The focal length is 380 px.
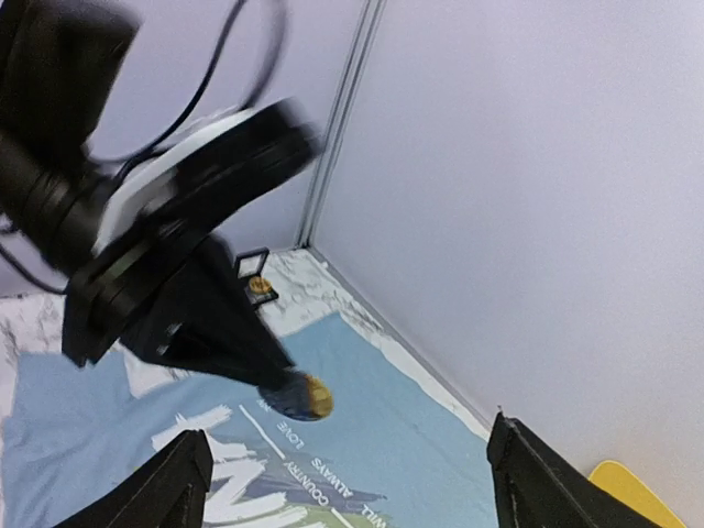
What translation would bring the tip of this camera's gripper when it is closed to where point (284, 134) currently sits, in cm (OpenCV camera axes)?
(-1.9, -9.1, 1.9)

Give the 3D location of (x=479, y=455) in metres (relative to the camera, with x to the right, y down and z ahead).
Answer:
(0.212, 0.304, 0.514)

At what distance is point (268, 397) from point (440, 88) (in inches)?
23.06

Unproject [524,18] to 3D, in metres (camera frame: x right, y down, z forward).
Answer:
(0.276, -0.370, 0.449)

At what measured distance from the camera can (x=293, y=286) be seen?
749mm

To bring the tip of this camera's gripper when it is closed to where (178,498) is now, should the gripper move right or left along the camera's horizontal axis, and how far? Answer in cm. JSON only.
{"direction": "left", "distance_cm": 4.1}

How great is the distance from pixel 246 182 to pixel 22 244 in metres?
0.656

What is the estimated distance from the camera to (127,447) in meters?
0.373

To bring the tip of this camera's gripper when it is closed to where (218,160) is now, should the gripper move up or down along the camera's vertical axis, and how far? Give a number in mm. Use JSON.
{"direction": "up", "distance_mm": 81}

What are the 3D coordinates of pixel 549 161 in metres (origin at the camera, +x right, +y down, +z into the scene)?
(0.294, -0.142, 0.473)

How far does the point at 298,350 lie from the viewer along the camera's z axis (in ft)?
1.994

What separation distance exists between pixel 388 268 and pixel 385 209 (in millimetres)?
116

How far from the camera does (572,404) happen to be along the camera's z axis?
18.57 inches

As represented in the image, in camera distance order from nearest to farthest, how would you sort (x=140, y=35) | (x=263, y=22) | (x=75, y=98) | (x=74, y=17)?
(x=74, y=17) < (x=75, y=98) < (x=140, y=35) < (x=263, y=22)

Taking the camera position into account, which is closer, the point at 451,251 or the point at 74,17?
the point at 74,17

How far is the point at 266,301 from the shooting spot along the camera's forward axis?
68.4 centimetres

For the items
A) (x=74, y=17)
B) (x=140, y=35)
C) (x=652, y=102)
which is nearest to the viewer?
(x=74, y=17)

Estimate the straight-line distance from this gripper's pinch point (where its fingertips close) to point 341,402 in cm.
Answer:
47.6

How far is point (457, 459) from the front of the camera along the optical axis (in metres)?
0.502

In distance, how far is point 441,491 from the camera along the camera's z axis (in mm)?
448

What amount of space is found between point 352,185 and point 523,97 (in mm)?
406

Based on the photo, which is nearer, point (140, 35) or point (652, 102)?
point (652, 102)

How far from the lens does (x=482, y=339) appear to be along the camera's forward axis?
1.947 feet

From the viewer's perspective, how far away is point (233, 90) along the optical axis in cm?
61.1

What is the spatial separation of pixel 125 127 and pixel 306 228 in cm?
48.9

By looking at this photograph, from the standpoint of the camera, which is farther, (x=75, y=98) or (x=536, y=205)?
(x=536, y=205)

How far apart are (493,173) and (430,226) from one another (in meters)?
0.152
